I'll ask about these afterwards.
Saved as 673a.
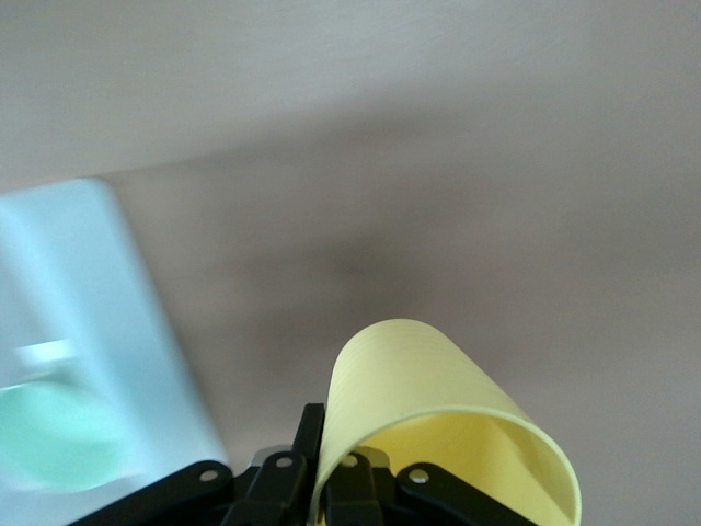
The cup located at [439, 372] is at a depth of 130 mm.
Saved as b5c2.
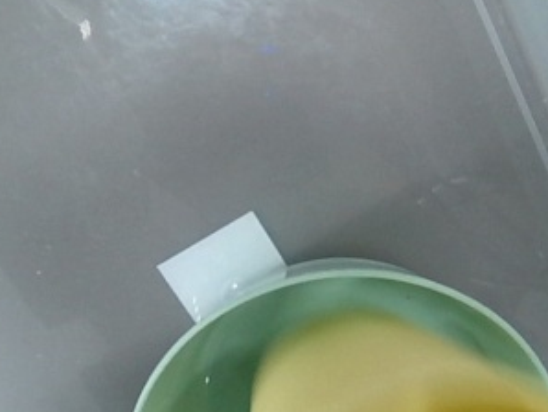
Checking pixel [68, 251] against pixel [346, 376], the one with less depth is pixel [346, 376].
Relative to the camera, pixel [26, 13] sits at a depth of 206 mm.
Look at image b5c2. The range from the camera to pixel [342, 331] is 191 mm.
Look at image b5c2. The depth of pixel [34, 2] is 206 mm.
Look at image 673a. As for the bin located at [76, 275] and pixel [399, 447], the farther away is the bin located at [76, 275].
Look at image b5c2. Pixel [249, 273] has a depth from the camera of 224 mm.
